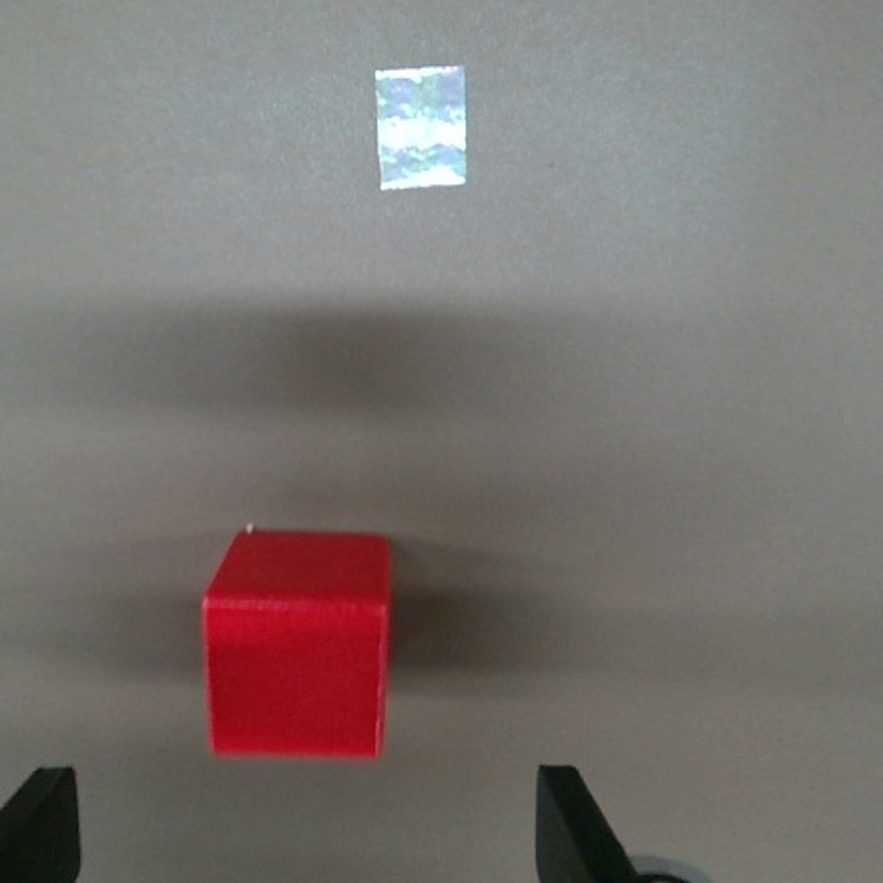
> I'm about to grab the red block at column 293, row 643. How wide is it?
4.8cm
